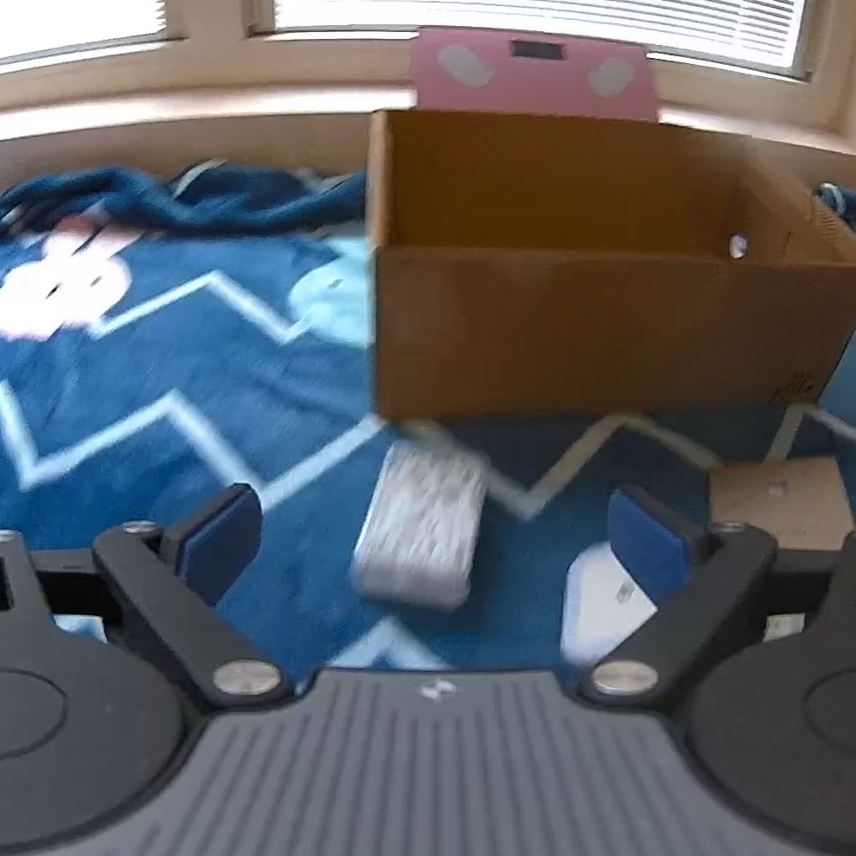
Which of the cardboard box near (552, 266) or the white remote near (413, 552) could be photographed in full against the smaller backdrop?
the white remote
If you need the shorter item, which of the white remote or the cardboard box near (552, 266) should you not choose?
the cardboard box
